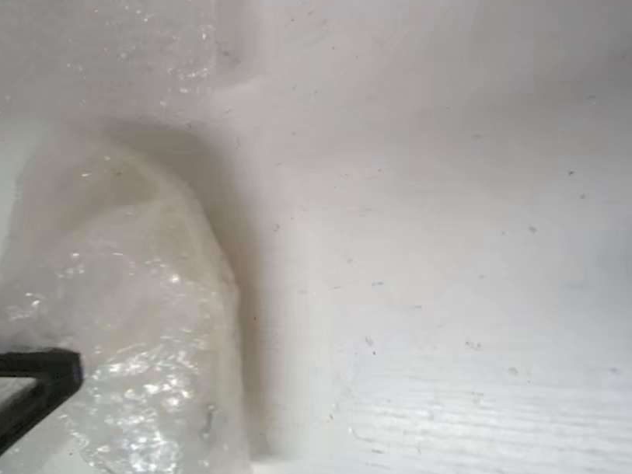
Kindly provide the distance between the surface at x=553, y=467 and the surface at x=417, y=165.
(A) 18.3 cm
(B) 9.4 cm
(B)
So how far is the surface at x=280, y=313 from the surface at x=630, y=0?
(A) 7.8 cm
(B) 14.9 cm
(B)
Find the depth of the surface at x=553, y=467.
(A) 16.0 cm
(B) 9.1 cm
(A)
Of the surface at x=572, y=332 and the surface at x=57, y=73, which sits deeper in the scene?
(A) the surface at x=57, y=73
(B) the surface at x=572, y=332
(A)
